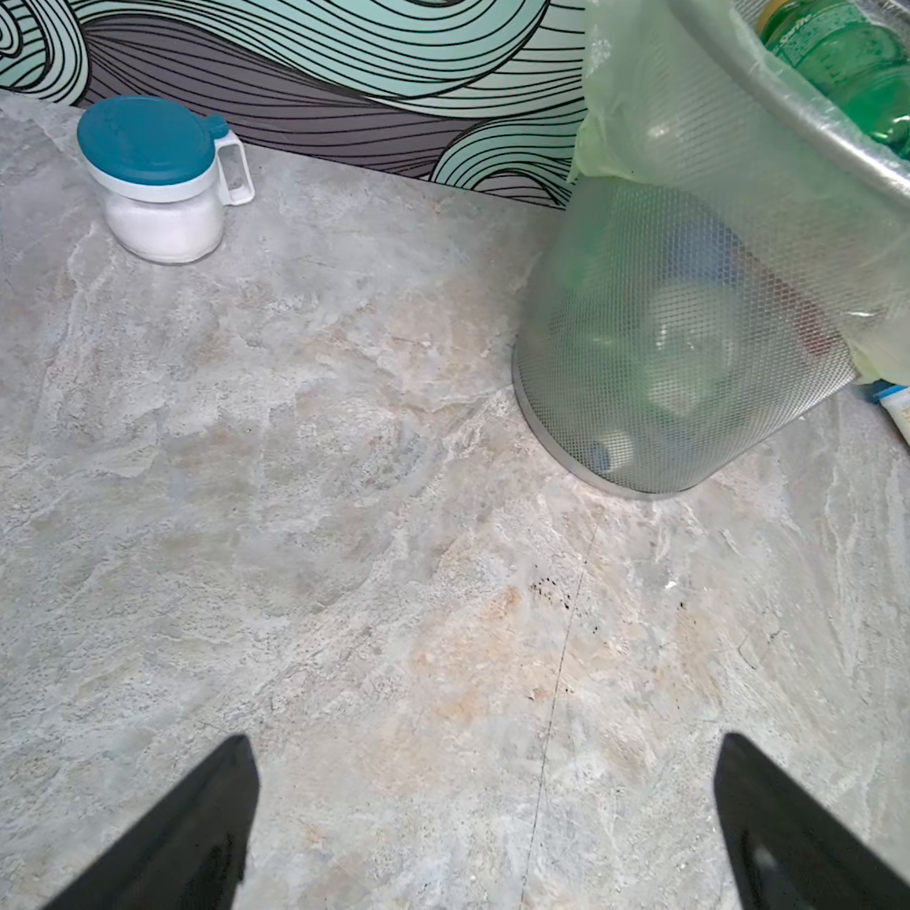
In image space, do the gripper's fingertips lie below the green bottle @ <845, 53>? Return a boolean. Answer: True
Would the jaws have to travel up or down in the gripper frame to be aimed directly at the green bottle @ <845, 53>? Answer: Up
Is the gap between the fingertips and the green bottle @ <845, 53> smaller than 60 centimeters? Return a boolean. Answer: True
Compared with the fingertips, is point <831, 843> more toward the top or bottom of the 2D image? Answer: Bottom
